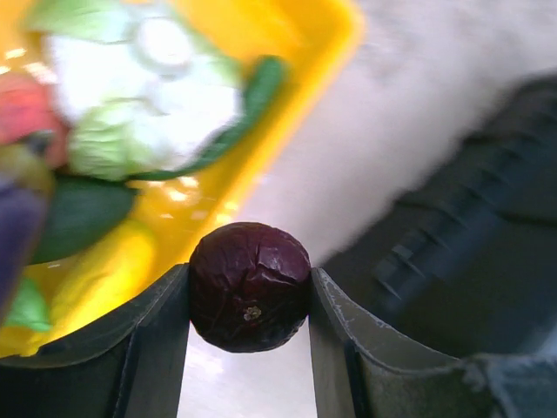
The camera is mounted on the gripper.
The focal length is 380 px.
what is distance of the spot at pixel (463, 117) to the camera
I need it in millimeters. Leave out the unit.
446

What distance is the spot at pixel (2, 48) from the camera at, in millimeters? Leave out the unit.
243

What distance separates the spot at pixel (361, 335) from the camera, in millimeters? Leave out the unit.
79

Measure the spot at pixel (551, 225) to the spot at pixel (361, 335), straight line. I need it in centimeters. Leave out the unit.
24.3

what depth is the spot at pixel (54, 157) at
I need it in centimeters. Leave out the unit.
21.6

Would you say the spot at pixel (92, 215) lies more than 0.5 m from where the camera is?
No.

